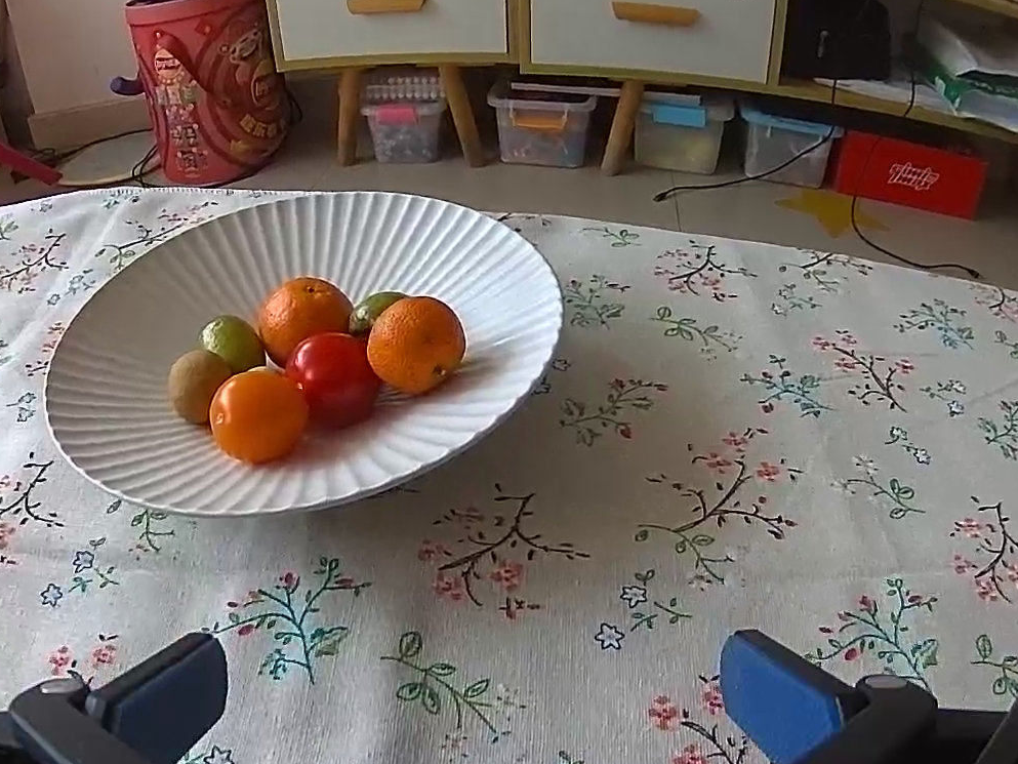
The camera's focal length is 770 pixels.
quick one: does the red tomato at (333, 372) move right or left to get to the white ribbed bowl at (111, 418)?
=> left
Consider the green fruit at (225, 335). Is the orange at (418, 339) to its right or its left in the image?
=> right
Is the orange at (418, 339) less than 2 cm wide? Answer yes or no.
=> no
